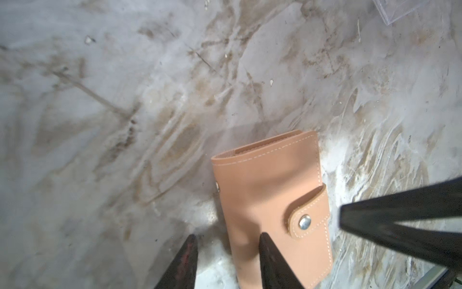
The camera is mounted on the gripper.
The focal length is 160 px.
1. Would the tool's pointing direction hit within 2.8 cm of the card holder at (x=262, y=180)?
no
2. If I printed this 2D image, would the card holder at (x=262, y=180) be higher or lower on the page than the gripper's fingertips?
higher
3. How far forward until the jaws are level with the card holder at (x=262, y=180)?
0.9 cm
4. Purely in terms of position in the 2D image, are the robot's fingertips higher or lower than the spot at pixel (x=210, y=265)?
higher
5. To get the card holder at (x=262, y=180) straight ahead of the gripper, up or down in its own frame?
up
